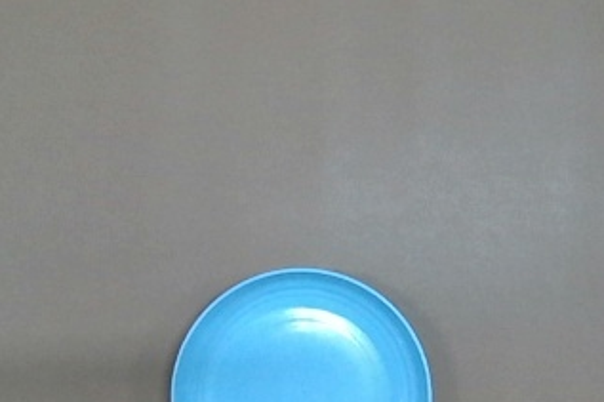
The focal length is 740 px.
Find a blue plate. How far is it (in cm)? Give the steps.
Position in the image: (275, 361)
Endpoints: (170, 398), (433, 398)
Size in pixels = 433 − 170 = 263 px
Real size ≈ 19.9 cm
Distance = focal length × real size / size in pixels = 740 × 19.9 / 263 = 56.0 cm
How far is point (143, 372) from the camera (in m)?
0.579
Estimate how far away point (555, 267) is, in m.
0.582
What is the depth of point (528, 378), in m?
0.584
